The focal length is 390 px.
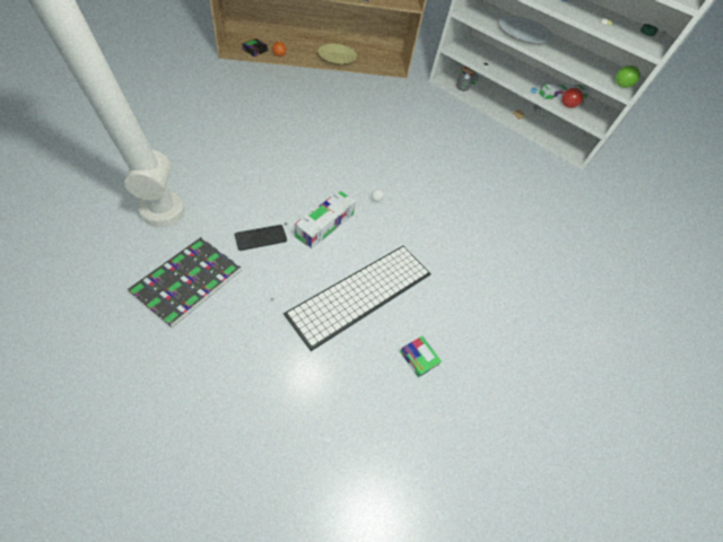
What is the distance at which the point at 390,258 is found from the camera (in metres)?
1.18

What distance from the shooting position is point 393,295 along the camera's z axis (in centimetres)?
111.2

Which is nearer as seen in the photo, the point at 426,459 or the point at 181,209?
the point at 426,459

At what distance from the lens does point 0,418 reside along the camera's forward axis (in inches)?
32.09

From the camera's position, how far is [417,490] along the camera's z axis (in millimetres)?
847

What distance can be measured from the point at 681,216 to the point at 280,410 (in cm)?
165.5

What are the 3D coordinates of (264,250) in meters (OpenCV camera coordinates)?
(-0.285, -0.062, 1.156)

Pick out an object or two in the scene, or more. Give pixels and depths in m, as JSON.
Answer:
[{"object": "keyboard", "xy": [355, 297], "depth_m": 1.086}, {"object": "book", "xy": [184, 281], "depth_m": 1.039}, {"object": "box", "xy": [420, 356], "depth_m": 0.998}, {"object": "phone", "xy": [260, 237], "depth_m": 1.170}]

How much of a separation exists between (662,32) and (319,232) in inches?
56.41

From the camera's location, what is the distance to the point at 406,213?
1324mm

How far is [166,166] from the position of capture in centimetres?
107.0

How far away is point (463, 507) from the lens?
84.1 cm

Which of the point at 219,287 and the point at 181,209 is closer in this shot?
the point at 219,287

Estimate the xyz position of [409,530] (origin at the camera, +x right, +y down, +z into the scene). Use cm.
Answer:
(9.8, 53.1, 80.3)

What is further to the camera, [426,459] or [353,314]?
[353,314]

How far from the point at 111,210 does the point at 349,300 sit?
2.490 feet

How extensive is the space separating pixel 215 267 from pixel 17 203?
616 mm

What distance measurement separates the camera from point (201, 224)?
117.8 centimetres
